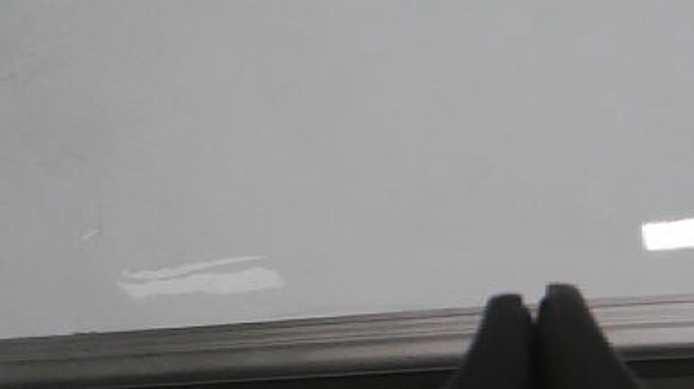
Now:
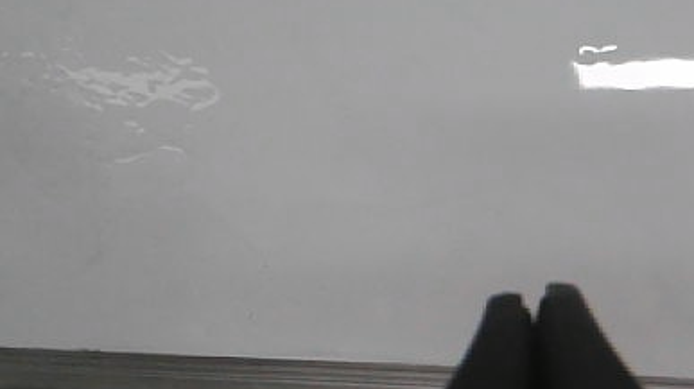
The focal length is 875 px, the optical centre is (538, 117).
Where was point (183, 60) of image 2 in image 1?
[190, 22]
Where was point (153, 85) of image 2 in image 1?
[160, 50]
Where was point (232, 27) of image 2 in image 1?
out of view
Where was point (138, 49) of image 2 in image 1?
[148, 17]
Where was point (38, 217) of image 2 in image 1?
[42, 197]
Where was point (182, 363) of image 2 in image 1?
[180, 336]
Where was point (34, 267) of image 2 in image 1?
[35, 250]
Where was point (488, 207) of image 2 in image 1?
[499, 129]
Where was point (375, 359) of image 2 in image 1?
[386, 309]
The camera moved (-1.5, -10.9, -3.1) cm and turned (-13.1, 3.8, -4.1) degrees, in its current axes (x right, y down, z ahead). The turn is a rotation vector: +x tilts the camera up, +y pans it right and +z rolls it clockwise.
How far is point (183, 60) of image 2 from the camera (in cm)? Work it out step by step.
Match in image 1: (190, 22)
Lens distortion: small
Without the rotation = (190, 22) rotated by (13.1, -3.8, 4.1) degrees = (114, -225)
Shift in y = -225 − 60 = -285 px
Pixels from centre = -225 − 117 = -342 px
Depth = (focal length × move down − pixels from centre × move ahead) / shift = (875 × (-10.9) − (-342) × (-3.1)) / (-285) = (-9537.5 − 1060.2) / (-285) = -10597.7 / (-285) = 37.2 cm
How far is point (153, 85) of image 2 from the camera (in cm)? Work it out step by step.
Match in image 1: (160, 50)
Lens distortion: small
Without the rotation = (160, 50) rotated by (13.1, -3.8, 4.1) degrees = (81, -196)
Shift in y = -196 − 85 = -281 px
Pixels from centre = -196 − 117 = -313 px
Depth = (focal length × move down − pixels from centre × move ahead) / shift = (875 × (-10.9) − (-313) × (-3.1)) / (-281) = (-9537.5 − 970.3) / (-281) = -10507.8 / (-281) = 37.4 cm
